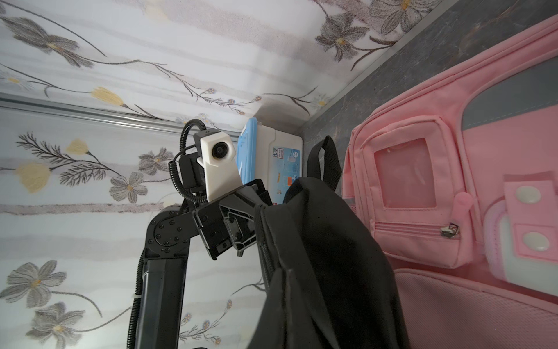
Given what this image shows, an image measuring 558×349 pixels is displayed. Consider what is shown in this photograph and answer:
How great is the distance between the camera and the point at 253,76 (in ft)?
1.596

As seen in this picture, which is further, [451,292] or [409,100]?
[409,100]

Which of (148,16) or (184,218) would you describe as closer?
(184,218)

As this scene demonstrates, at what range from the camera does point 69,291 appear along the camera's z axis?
56.8 centimetres

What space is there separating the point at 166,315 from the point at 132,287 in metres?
0.475

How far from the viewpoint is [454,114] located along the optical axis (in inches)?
7.80

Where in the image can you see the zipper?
[264, 257]

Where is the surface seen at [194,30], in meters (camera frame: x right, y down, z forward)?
(-0.166, -0.248, 0.372)

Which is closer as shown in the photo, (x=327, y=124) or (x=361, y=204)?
(x=361, y=204)

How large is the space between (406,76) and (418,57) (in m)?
0.027

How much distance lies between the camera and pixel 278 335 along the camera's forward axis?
6.2cm

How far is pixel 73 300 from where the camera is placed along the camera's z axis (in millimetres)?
568

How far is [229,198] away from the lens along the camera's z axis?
22.8 centimetres

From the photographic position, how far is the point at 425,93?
0.227m

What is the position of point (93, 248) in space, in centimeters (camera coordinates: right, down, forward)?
(-57.9, 22.4, 60.2)

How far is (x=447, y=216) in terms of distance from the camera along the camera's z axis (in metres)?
0.201

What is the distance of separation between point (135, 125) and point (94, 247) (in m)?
0.384

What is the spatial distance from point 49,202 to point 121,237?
0.214m
